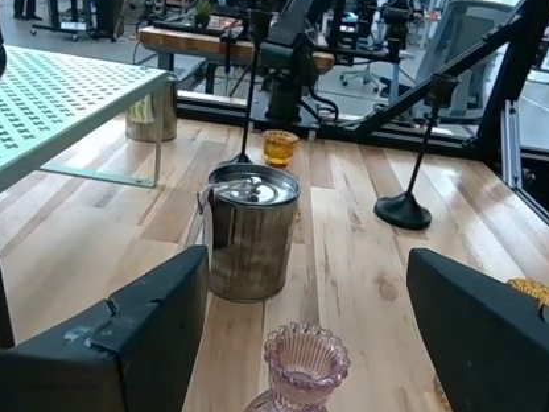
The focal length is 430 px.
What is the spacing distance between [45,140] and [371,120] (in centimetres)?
59.8

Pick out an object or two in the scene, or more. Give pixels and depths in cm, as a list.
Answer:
- pink holder (298, 380): 18.9 cm

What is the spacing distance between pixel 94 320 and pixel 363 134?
2.454 feet

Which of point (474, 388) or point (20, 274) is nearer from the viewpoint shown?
point (474, 388)

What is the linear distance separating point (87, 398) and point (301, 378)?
15.3 cm

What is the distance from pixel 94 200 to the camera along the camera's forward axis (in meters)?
0.48

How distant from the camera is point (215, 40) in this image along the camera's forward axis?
4.594ft

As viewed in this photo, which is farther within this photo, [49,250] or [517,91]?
[517,91]

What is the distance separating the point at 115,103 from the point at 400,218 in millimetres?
348

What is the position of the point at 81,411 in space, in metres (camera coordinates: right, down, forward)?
(-0.022, 0.024, 0.049)

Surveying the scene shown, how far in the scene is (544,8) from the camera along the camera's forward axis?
648mm

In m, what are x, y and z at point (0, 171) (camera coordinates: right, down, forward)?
(-0.152, -0.019, 0.235)

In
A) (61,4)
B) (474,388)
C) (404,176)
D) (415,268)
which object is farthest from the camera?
(61,4)

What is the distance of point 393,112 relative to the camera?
2.447ft

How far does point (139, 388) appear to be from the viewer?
6.5cm

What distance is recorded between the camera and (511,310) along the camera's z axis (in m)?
0.07

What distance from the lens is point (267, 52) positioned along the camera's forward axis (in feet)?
2.24

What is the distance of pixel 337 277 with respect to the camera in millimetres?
419
